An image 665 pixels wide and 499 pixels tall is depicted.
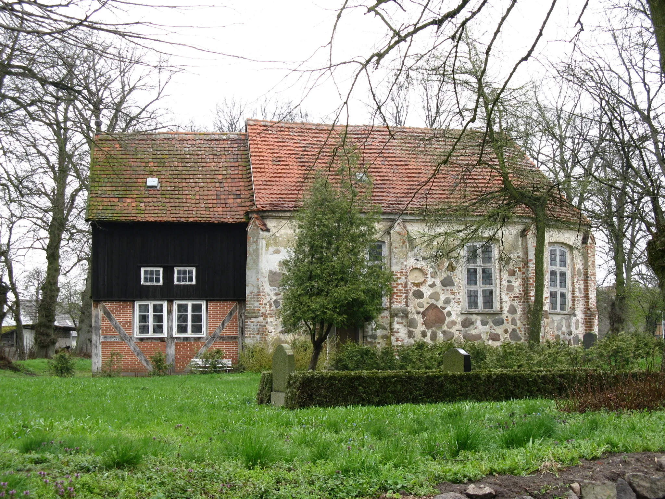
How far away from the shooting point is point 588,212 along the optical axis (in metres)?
14.1

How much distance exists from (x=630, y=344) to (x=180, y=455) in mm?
15158

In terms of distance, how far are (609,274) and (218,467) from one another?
2511cm

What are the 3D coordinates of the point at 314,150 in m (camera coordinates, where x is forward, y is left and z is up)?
(23.58, 0.63, 3.53)

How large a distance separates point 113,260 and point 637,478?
61.7 feet

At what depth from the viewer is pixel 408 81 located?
7.38 m

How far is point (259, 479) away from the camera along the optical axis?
5797 millimetres

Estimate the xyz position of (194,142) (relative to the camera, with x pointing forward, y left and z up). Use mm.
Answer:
(24734, 5147, 3983)

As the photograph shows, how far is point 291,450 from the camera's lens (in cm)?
648

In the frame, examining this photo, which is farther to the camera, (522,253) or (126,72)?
(522,253)

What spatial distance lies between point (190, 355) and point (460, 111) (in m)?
16.6

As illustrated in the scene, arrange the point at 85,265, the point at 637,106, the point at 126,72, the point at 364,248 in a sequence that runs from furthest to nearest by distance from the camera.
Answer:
1. the point at 85,265
2. the point at 364,248
3. the point at 637,106
4. the point at 126,72

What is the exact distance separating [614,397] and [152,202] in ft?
55.5

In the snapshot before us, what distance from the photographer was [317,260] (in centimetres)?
1667

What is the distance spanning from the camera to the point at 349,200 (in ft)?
54.5

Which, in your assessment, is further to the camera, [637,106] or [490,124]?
[637,106]

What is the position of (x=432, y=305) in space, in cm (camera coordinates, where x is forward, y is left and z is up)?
(2195, -333, -187)

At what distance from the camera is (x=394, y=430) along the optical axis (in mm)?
7512

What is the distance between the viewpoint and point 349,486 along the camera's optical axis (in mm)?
5652

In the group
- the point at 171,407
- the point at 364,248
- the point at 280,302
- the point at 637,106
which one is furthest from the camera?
the point at 280,302

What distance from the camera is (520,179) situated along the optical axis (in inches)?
695

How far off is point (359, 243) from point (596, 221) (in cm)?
556

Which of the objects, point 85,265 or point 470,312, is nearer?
point 470,312
